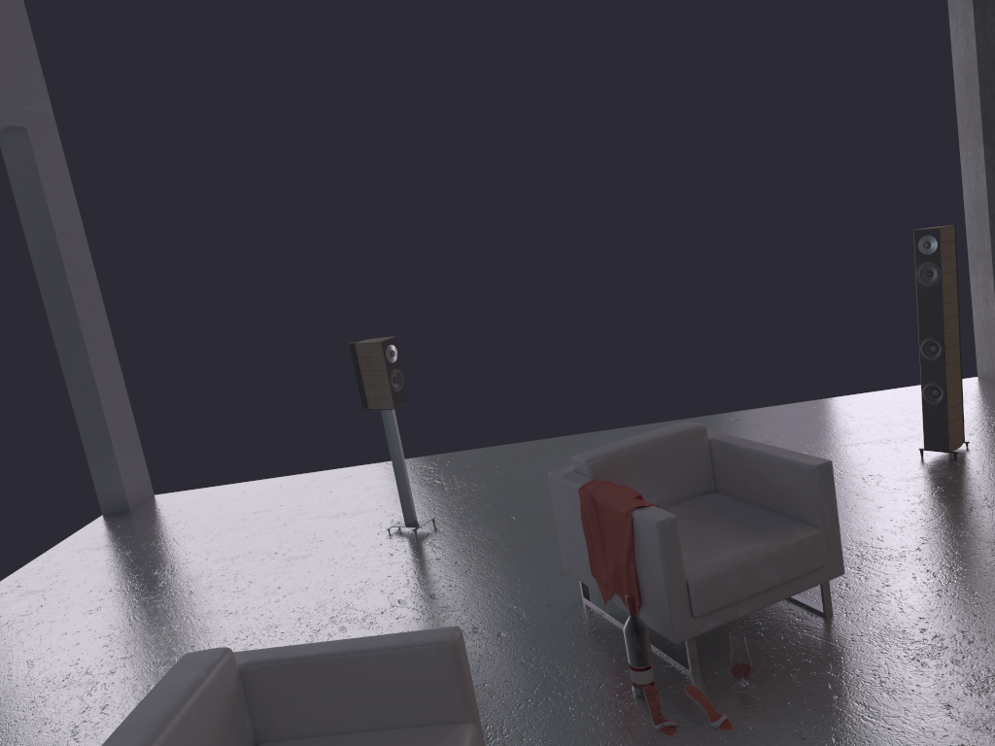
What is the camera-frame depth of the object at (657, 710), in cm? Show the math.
Edges: (644, 686), (671, 735)
Actual size across the line of sight ≈ 21.9 cm
Size in the image = √((671 − 644)² + (735 − 686)²) = 56 px
Focal length ≈ 860 px
Distance = focal length × actual size / size in the image = 860 × 21.9 / 56 = 336.3 cm
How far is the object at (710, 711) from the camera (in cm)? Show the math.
Edges: (685, 686), (729, 730)
Actual size across the line of sight ≈ 24.1 cm
Size in the image = √((729 − 685)² + (730 − 686)²) = 62 px
Distance = focal length × actual size / size in the image = 860 × 24.1 / 62 = 334.3 cm
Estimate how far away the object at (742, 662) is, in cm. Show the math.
Edges: (740, 630), (742, 692)
Actual size across the line of sight ≈ 25.1 cm
Size in the image = √((742 − 740)² + (692 − 630)²) = 62 px
Distance = focal length × actual size / size in the image = 860 × 25.1 / 62 = 348.2 cm
